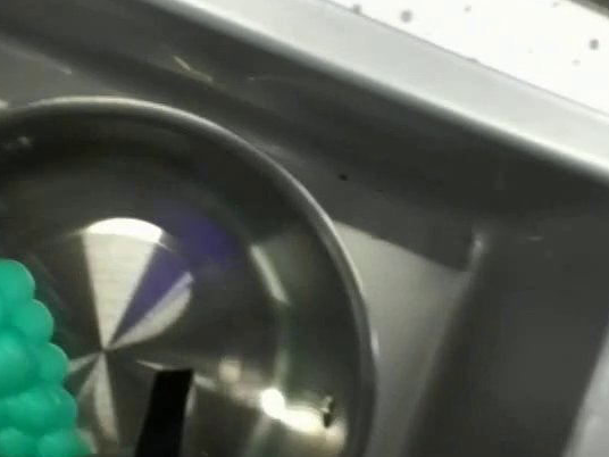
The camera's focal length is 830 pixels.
**What is the depth value of the shiny steel pot seen at (x=281, y=252)?
[A] 0.38 m
[B] 0.19 m
[C] 0.10 m
[D] 0.05 m**
[B]

**From where this photo was taken, how far away is the point at (x=592, y=143)?
[A] 0.19 m
[B] 0.11 m**
[A]

**What depth would a depth sensor at the camera report for the point at (x=324, y=33)?
[A] 0.37 m
[B] 0.18 m**
[B]

